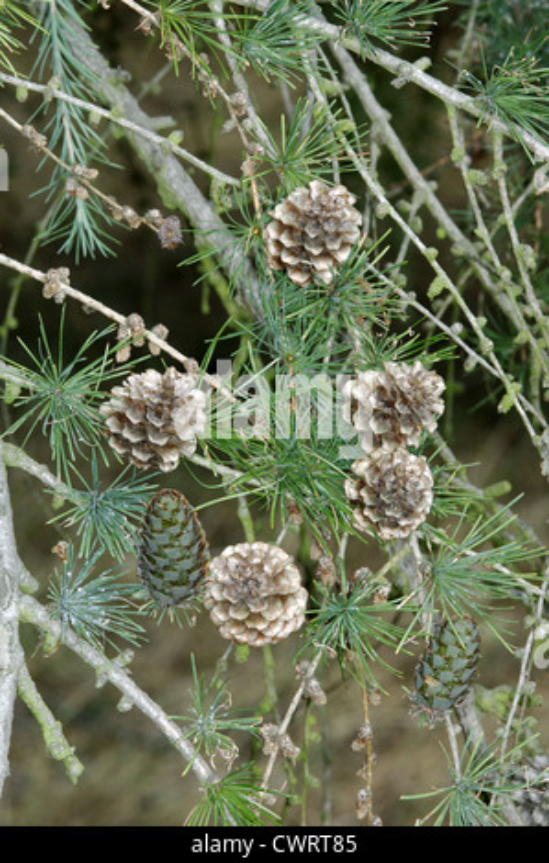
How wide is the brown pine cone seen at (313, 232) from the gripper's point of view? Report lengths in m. 0.027 m
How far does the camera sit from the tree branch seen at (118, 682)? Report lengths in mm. 395 mm
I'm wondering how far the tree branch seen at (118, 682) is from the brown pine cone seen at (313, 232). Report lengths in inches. 5.3 in
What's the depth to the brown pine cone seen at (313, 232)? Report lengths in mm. 377 mm
